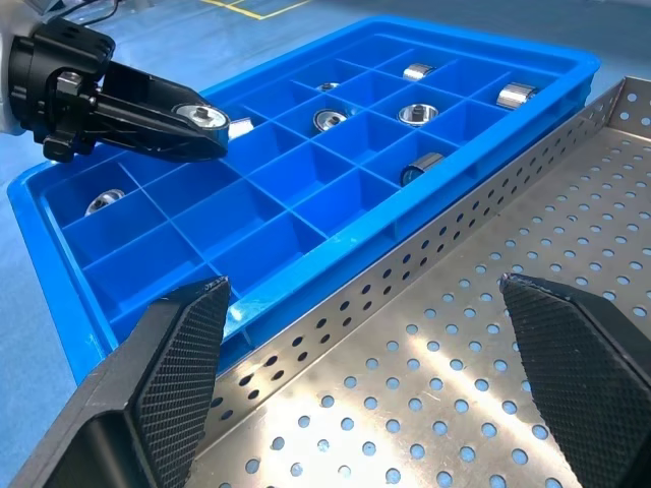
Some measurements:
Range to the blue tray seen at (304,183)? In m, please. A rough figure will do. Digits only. 0.32
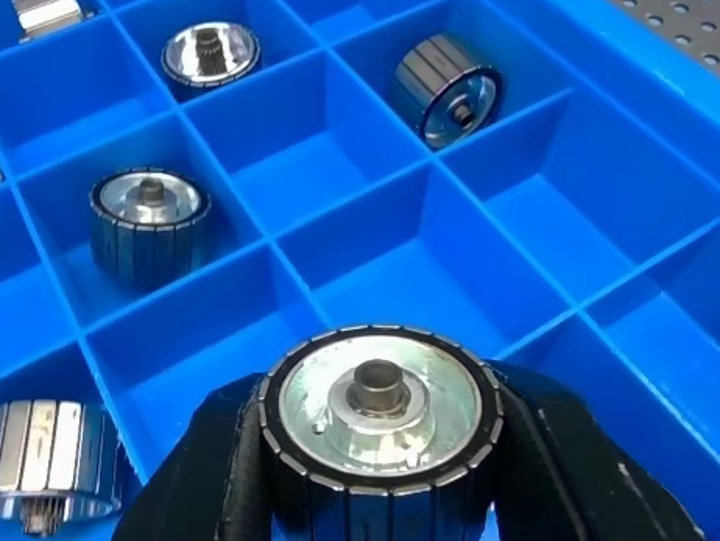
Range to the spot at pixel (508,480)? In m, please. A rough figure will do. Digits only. 0.09
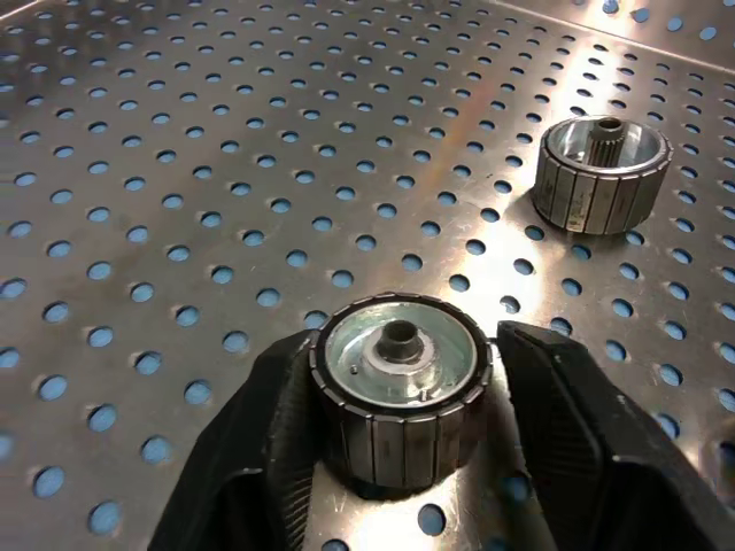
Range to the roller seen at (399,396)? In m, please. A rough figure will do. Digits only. 0.09
